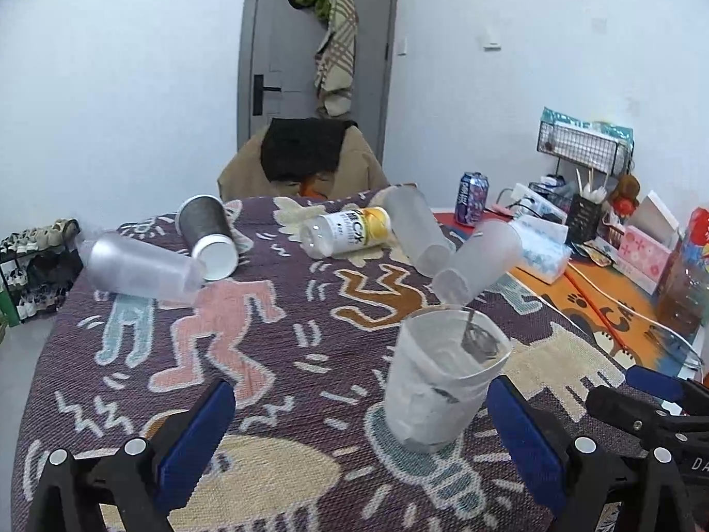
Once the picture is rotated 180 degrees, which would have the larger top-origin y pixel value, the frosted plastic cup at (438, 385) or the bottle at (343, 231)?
the bottle
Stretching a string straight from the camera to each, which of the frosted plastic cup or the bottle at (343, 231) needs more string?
the bottle
